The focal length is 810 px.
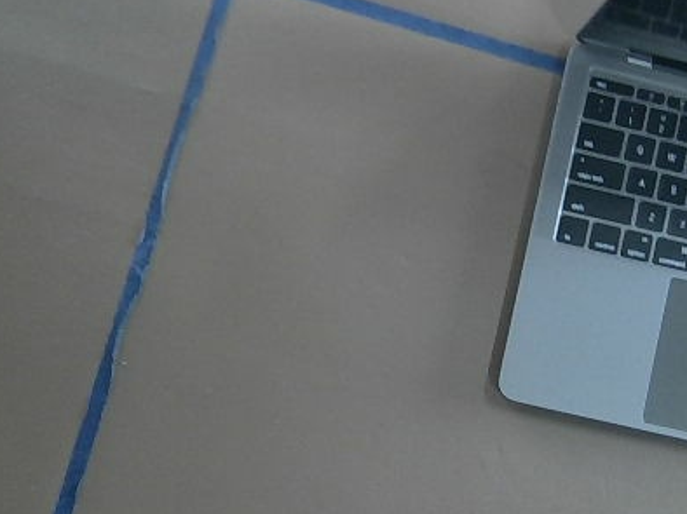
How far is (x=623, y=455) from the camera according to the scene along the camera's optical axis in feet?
1.479

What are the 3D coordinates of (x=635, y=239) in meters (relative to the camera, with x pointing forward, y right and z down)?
(0.459, 0.169, -0.010)

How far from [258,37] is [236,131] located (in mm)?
56

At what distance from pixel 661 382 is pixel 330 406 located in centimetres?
18.9

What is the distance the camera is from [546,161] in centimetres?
46.3

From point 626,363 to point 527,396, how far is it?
0.200 feet

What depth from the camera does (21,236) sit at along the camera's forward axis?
0.455 m

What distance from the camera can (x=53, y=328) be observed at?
45.0 centimetres

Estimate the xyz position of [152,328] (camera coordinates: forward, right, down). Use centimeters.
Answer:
(45.1, -10.4, 3.9)

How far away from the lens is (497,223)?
0.463m

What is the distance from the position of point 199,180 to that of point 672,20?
0.884ft

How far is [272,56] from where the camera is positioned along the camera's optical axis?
469mm

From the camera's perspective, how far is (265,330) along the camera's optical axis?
0.453 metres

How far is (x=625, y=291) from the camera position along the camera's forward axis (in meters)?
0.456

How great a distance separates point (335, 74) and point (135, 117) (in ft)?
0.377

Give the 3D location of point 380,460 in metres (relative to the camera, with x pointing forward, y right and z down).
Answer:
(0.447, 0.021, 0.113)

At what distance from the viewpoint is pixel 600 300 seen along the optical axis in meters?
0.456

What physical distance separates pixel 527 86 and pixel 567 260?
0.105 m
